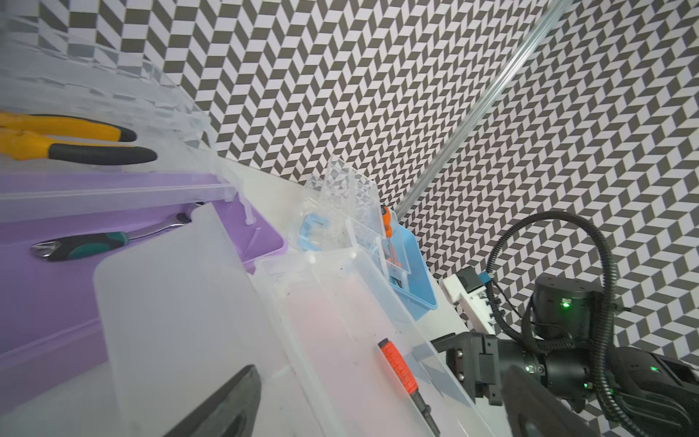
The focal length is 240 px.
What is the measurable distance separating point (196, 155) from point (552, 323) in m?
0.49

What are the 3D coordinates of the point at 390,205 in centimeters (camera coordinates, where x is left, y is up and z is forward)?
(-11.4, 8.5, 99.7)

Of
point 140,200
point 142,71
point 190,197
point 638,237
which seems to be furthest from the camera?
point 638,237

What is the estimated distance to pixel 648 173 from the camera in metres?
0.55

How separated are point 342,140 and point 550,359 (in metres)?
0.62

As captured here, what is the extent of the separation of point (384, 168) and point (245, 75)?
0.48m

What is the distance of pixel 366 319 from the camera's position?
264 mm

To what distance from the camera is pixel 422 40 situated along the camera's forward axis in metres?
0.62

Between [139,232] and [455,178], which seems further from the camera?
[455,178]

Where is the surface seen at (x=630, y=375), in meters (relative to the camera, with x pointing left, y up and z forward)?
(-0.253, -0.131, 0.230)

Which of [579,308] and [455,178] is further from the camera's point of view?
[455,178]

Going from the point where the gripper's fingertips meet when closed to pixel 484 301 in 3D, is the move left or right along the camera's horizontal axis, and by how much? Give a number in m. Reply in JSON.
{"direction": "right", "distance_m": 0.156}

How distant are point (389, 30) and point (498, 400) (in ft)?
2.22

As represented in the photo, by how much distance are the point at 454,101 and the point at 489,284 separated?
2.262 ft

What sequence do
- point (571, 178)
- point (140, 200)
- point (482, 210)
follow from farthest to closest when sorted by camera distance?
point (482, 210) → point (571, 178) → point (140, 200)

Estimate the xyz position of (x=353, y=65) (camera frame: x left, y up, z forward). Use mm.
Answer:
(22, 360, 575)

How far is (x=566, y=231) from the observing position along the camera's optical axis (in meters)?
0.66

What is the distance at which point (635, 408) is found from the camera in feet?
0.73

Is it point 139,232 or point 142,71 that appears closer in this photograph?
point 139,232

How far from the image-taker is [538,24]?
755 mm

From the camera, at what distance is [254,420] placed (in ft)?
0.31

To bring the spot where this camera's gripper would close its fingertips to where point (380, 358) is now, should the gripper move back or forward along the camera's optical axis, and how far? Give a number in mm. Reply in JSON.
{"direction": "forward", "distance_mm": 143}

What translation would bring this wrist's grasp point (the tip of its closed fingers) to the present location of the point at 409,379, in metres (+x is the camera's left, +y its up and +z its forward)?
(-0.042, -0.081, 0.132)

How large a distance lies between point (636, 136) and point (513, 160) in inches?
10.26

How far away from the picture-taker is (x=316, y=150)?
26.51 inches

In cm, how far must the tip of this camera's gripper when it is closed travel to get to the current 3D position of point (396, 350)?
15.7

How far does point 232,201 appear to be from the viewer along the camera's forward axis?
0.36 meters
